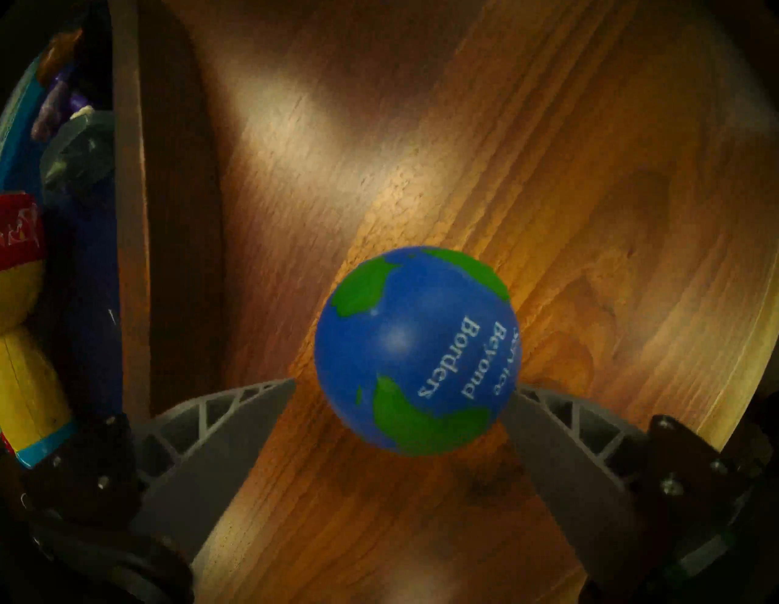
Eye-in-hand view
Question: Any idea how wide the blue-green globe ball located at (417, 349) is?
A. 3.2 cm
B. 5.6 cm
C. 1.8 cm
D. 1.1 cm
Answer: B.

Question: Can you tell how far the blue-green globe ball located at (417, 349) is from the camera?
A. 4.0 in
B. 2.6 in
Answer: B.

